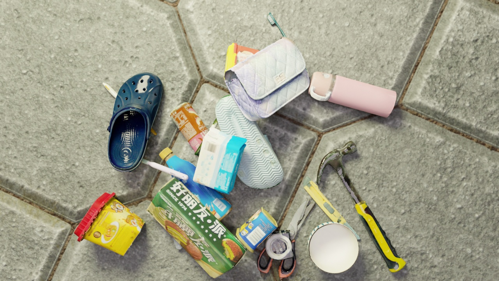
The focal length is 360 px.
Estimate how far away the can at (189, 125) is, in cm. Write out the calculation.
Endpoints: (171, 111), (198, 153)
Real size ≈ 12.2 cm
Size in the image = √((198 − 171)² + (153 − 111)²) = 50 px
Depth = focal length × real size / size in the image = 360 × 12.2 / 50 = 87.8 cm
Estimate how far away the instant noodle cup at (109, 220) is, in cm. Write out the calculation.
Endpoints: (114, 192), (80, 241)
Real size ≈ 14.2 cm
Size in the image = √((114 − 80)² + (241 − 192)²) = 60 px
Depth = focal length × real size / size in the image = 360 × 14.2 / 60 = 85.2 cm
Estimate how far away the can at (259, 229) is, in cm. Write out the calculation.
Endpoints: (242, 243), (271, 215)
Real size ≈ 9.5 cm
Size in the image = √((271 − 242)² + (243 − 215)²) = 40 px
Depth = focal length × real size / size in the image = 360 × 9.5 / 40 = 85.5 cm
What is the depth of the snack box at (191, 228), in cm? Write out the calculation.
Endpoints: (158, 191), (233, 267)
Real size ≈ 24.9 cm
Size in the image = √((233 − 158)² + (267 − 191)²) = 107 px
Depth = focal length × real size / size in the image = 360 × 24.9 / 107 = 83.8 cm
